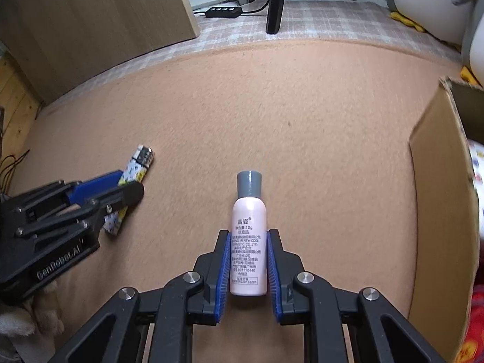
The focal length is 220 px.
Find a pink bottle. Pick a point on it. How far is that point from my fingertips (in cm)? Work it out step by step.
Where the fingertips would meet: pixel (249, 240), depth ≈ 12.9 cm
Pink bottle: pixel (247, 276), depth ≈ 10.0 cm
Forward = object depth − fingertip depth = 10.0 − 12.9 = -2.9 cm
Right of the fingertips ≈ -0.1 cm
Down from the fingertips ≈ 1.1 cm
Total distance = √(forward² + right² + down²) = √((-2.9)² + (-0.1)² + 1.1²) = 3.1 cm
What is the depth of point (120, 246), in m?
0.157
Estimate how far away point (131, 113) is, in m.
0.219
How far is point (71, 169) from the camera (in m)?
0.221
